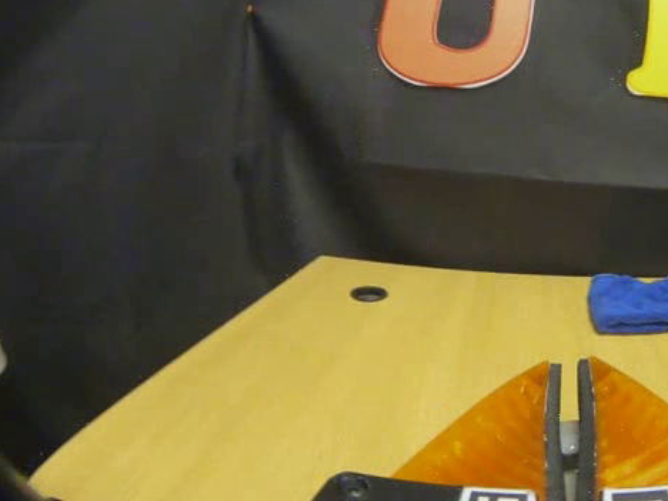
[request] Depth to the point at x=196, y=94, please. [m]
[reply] 0.779 m
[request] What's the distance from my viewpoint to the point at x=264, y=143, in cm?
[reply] 88.1 cm
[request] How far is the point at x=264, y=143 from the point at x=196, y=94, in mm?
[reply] 180 mm
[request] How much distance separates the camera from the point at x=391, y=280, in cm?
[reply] 73.2 cm
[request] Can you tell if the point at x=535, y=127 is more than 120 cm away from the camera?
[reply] No
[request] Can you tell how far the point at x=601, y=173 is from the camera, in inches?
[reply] 23.7 in
